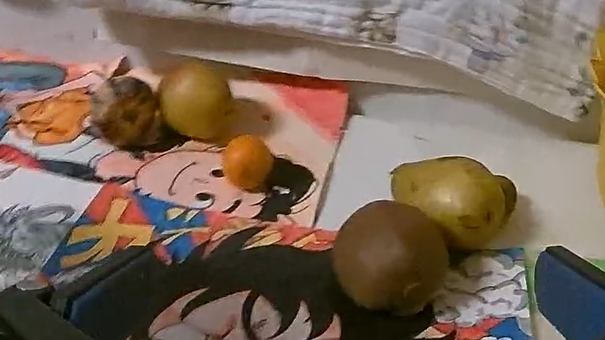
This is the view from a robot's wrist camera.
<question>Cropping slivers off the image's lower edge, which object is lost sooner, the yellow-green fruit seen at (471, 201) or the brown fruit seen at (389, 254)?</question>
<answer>the brown fruit</answer>
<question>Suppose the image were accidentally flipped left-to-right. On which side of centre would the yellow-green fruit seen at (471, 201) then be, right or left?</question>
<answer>left</answer>
